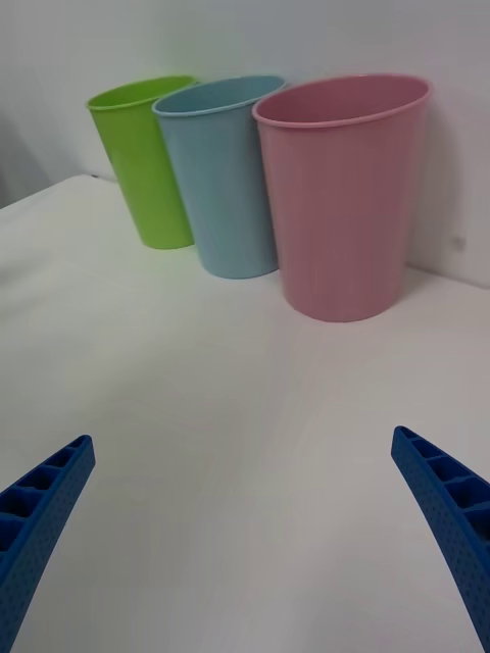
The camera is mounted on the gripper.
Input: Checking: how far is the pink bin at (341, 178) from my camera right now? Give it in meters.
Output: 0.355 meters from the camera.
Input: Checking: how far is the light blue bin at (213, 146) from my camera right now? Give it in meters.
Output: 0.444 meters from the camera.
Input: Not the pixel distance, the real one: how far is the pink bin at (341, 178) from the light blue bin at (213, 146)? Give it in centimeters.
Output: Around 16.4 centimeters.
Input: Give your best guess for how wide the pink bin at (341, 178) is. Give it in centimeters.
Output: It measures about 14.4 centimeters.
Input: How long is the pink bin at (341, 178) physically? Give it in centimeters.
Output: Around 26.5 centimeters long.
